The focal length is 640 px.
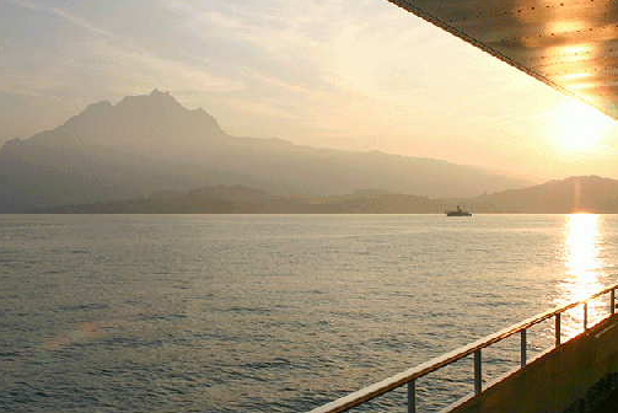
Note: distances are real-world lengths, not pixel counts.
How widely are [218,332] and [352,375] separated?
493 inches

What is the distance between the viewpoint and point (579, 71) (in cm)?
580

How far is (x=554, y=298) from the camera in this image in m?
45.0

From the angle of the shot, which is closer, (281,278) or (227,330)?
(227,330)

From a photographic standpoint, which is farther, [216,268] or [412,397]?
[216,268]

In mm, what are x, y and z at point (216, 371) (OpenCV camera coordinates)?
(-3607, 6525, 25294)

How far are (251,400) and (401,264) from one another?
5383 cm

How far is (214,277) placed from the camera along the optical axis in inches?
2520

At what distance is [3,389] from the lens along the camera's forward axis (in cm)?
2563

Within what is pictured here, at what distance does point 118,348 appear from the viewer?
1253 inches

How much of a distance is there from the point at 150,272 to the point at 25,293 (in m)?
18.3

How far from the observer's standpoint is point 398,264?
242 ft

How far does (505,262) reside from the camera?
77131 millimetres

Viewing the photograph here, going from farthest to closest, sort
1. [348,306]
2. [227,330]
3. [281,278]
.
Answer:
1. [281,278]
2. [348,306]
3. [227,330]

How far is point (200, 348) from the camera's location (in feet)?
99.4

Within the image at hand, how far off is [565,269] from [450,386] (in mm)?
53811

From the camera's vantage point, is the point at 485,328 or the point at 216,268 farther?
the point at 216,268

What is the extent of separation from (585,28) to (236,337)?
29.8m

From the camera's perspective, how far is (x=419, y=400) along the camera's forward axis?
61.9ft

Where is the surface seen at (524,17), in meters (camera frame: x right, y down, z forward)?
(1.43, -1.25, 4.23)

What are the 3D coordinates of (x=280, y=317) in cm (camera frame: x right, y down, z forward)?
(-165, 662, 3795)

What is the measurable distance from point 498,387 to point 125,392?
21140 mm

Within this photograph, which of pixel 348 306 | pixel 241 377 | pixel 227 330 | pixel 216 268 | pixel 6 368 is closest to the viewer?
pixel 241 377
